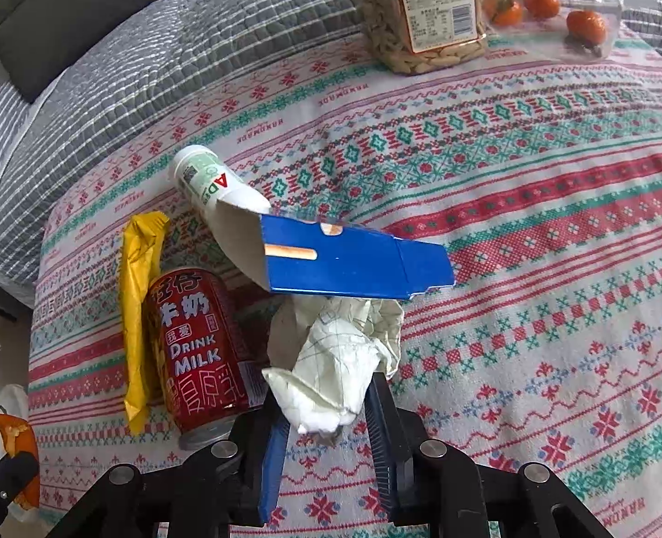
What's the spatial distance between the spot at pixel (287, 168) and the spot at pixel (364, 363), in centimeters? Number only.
16.2
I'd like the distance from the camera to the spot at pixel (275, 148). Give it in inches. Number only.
9.2
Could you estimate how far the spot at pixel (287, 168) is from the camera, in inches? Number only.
8.8
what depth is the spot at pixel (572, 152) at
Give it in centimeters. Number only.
16.2
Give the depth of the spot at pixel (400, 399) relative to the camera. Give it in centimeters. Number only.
14.4
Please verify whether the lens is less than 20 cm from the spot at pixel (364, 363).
yes
